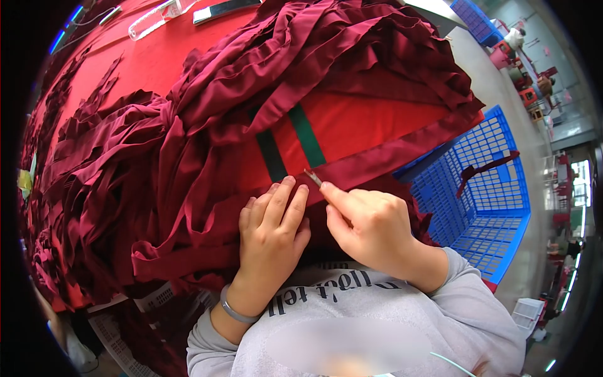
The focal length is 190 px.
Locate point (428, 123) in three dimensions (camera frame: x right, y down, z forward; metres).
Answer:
(0.206, -0.125, 0.286)

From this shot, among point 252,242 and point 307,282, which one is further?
point 307,282

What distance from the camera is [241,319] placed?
205 millimetres

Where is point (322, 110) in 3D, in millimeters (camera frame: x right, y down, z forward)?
(14, -119, 263)

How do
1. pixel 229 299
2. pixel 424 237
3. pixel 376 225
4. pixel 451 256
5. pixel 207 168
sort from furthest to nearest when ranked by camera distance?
pixel 424 237, pixel 451 256, pixel 229 299, pixel 207 168, pixel 376 225

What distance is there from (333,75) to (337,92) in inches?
1.22

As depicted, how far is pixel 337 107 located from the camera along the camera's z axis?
266 millimetres

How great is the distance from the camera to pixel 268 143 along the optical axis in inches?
9.69

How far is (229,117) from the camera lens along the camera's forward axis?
22.1 cm

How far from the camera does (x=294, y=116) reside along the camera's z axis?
255mm

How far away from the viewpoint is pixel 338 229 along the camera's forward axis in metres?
0.205

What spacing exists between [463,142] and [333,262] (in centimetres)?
132.5

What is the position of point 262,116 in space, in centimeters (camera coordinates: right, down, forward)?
(-6.2, -9.1, 21.4)

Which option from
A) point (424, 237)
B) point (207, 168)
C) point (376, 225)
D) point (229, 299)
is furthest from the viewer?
point (424, 237)

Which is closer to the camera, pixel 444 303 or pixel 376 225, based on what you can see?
pixel 376 225

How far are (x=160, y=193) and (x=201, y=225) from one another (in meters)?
0.064

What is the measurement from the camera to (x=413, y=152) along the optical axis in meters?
0.273

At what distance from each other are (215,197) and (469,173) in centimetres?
157.5

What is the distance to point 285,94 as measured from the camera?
0.778 feet

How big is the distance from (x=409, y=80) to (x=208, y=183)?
1.220ft

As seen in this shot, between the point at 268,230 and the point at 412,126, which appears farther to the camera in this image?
the point at 412,126

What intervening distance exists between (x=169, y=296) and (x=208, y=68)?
0.797 meters

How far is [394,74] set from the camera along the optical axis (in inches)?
10.97
